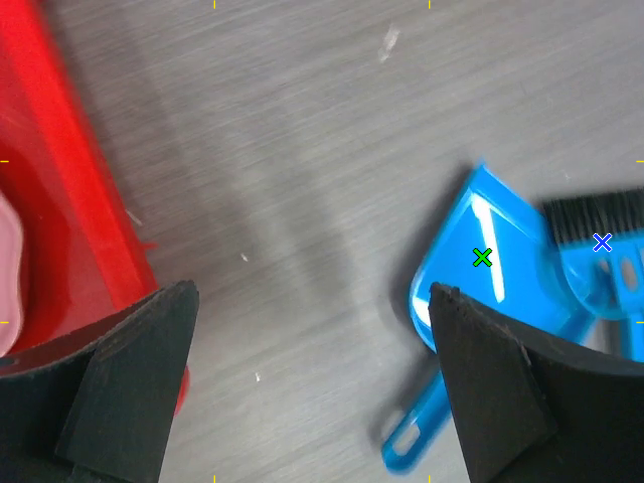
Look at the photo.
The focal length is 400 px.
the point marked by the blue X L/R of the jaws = Right.
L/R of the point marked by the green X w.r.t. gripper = Right.
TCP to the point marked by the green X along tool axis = 7.5 cm.
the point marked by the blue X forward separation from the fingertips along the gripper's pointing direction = 8.1 cm.
